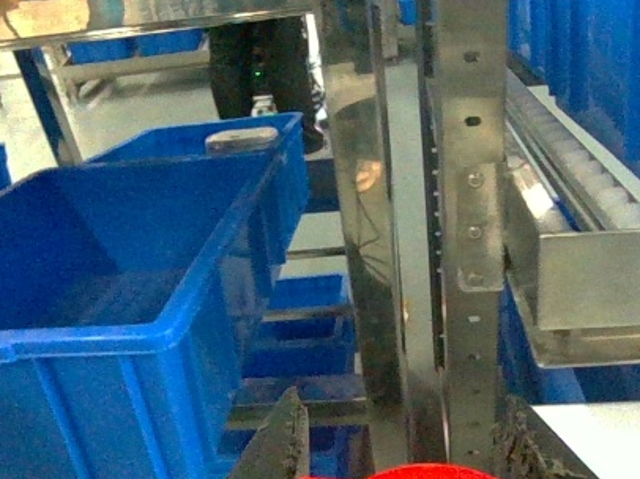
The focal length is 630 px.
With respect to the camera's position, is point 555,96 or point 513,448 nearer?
point 513,448

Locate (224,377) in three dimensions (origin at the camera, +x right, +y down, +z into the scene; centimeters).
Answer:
(-8.7, 12.7, 57.2)

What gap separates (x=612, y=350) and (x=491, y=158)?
165mm

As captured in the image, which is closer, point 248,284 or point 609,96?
point 609,96

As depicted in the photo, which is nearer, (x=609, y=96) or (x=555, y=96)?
(x=609, y=96)

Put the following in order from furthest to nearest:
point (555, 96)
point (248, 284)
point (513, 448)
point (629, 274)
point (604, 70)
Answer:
point (555, 96) > point (248, 284) > point (604, 70) > point (629, 274) > point (513, 448)

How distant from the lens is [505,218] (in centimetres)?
48.2

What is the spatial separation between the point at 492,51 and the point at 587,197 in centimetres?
14.1

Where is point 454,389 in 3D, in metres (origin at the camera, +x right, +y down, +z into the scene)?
(0.119, 0.134, 0.549)

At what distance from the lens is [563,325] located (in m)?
0.444

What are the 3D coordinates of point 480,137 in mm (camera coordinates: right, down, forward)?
(118, -75, 467)

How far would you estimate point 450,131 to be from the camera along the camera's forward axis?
0.470m

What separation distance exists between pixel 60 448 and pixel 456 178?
0.373 meters

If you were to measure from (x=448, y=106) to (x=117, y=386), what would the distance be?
318 mm

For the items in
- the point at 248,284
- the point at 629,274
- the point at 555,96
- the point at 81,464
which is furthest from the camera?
the point at 555,96

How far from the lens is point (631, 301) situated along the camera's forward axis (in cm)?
42.4

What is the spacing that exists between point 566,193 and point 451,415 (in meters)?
0.224

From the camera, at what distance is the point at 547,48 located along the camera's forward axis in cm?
78.2

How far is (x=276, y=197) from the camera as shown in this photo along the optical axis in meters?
0.831

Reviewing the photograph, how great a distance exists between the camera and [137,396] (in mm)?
463

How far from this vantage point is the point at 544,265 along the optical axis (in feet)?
1.436

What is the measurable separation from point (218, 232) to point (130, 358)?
18.3cm

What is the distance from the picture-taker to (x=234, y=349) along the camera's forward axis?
61.7 cm
